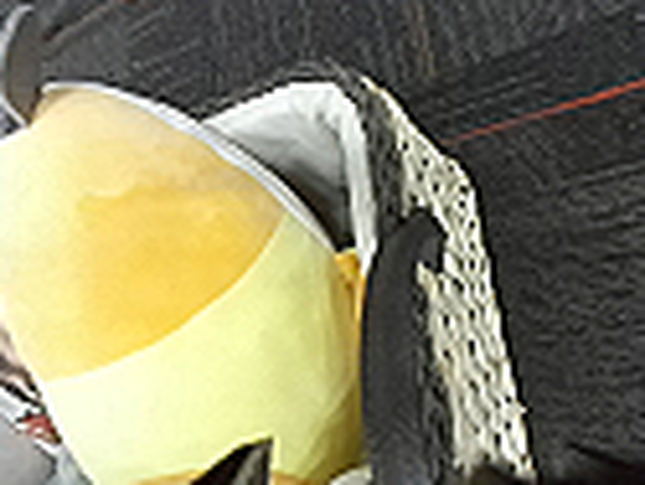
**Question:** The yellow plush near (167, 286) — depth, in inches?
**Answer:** 6.6 inches

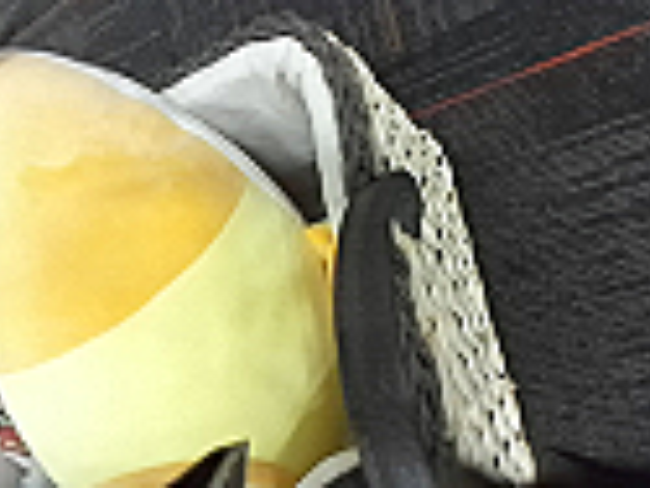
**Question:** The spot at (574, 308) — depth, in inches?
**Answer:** 10.7 inches

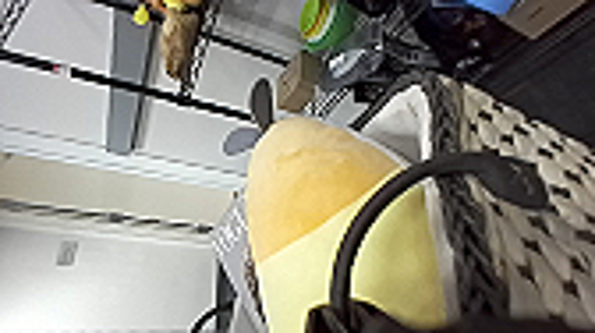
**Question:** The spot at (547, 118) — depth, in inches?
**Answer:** 25.8 inches

